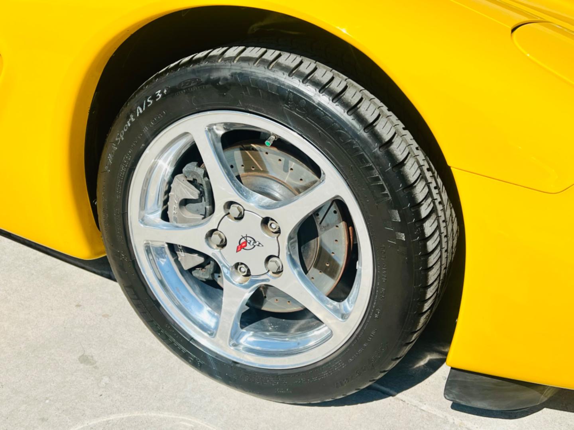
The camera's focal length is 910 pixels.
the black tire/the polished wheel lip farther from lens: the polished wheel lip
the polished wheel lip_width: 0.48 m
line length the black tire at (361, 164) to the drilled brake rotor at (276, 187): 0.24 m
